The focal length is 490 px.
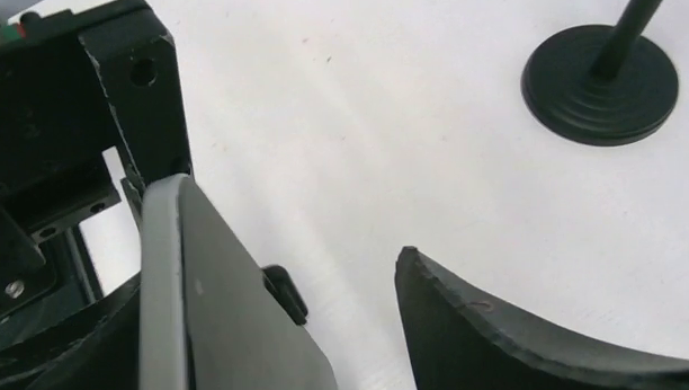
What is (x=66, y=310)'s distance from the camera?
0.37m

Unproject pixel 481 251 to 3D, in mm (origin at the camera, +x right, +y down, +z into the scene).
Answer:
(99, 42, 373)

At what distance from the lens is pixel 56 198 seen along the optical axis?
16.6cm

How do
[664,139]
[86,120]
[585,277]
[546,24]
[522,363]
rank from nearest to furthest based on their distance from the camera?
1. [522,363]
2. [86,120]
3. [585,277]
4. [664,139]
5. [546,24]

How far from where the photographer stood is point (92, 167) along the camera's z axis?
0.564 feet

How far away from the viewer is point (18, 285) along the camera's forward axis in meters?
0.37

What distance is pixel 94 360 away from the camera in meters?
0.07

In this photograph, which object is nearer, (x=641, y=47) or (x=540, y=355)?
(x=540, y=355)

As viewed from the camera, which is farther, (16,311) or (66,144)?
(16,311)

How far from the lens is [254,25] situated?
0.50 meters

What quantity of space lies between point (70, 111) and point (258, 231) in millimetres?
269

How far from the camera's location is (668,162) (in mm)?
395

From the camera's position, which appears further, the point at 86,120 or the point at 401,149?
the point at 401,149

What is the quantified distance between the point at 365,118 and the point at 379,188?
71mm

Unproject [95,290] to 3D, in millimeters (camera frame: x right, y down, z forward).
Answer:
(-210, 79, 378)

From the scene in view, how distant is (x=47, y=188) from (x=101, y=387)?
113 millimetres

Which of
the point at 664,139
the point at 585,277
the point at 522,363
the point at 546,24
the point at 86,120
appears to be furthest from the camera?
the point at 546,24

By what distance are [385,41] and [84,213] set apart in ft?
1.18

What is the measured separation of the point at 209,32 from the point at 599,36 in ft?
1.20

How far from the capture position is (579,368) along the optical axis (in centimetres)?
6.5

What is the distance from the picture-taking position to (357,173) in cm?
41.0

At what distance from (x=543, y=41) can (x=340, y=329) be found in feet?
1.03

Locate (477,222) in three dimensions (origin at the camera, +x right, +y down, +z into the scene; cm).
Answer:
(9.9, 2.1, 38.3)
